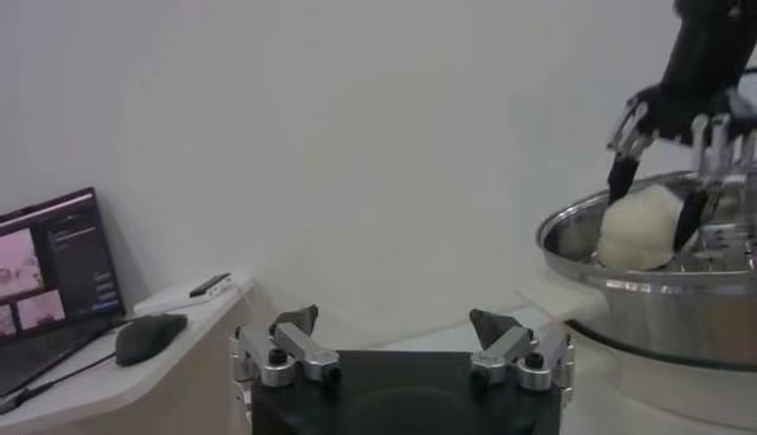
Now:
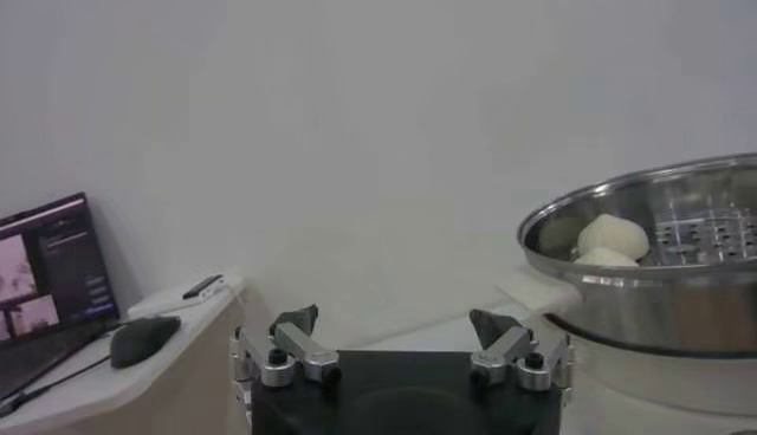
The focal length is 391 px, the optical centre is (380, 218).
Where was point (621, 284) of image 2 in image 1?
[648, 290]
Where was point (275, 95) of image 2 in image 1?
[287, 91]
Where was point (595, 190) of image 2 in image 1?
hidden
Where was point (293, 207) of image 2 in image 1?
[303, 206]
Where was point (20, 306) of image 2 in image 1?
[27, 301]
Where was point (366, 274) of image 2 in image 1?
[375, 276]
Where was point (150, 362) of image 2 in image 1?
[156, 360]
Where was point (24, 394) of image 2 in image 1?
[27, 390]
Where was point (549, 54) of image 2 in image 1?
[568, 54]
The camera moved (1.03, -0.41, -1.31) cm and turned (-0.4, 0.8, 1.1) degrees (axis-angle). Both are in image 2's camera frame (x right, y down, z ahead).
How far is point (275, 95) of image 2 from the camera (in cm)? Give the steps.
Match in image 1: (287, 91)
Lens distortion: small
Without the rotation = (287, 91) rotated by (0.4, -0.8, -1.1) degrees = (279, 89)
Parallax in y = 89 - 95 = -6 px, too small to triangulate
Depth by eye ≈ 68.7 cm
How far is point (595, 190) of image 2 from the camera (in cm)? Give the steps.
Match in image 1: hidden, so can't triangulate
Depth by eye ≈ 50.0 cm
